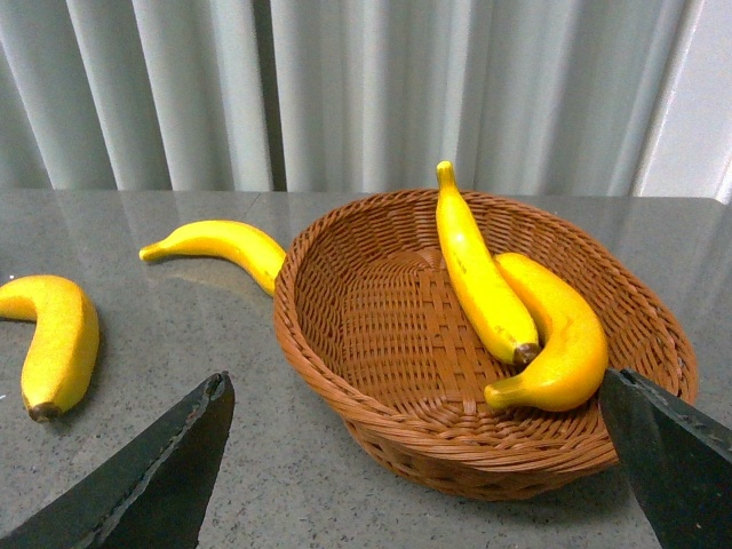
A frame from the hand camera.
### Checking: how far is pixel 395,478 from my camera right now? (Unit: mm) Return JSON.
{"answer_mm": 256}

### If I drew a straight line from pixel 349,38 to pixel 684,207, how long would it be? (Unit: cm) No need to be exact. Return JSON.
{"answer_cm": 51}

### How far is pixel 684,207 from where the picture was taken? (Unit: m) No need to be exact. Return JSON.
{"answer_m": 0.63}

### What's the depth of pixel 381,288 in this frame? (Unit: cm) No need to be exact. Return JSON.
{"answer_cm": 40}

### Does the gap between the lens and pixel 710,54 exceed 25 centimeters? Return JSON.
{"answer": true}

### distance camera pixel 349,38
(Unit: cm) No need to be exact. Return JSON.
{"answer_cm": 59}

